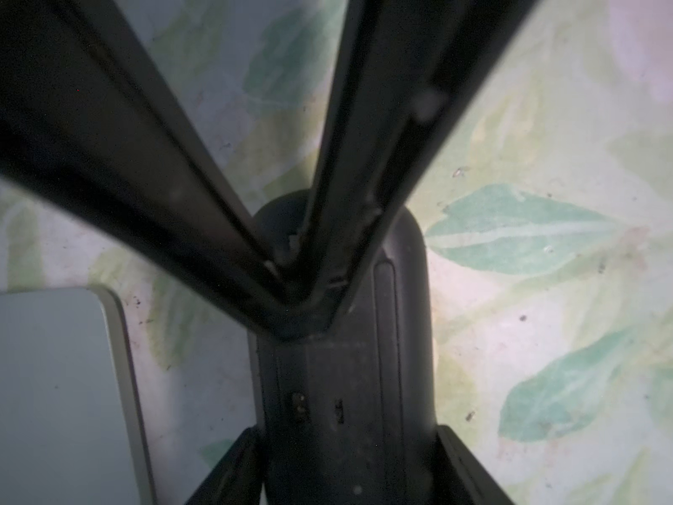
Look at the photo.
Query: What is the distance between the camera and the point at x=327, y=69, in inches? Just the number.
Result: 3.7
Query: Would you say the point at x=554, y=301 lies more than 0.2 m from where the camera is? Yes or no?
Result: no
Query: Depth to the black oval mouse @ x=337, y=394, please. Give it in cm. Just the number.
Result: 6.9
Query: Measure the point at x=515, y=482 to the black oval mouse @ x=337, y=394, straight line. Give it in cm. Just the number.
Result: 7.5
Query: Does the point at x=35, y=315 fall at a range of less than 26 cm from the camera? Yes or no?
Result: yes
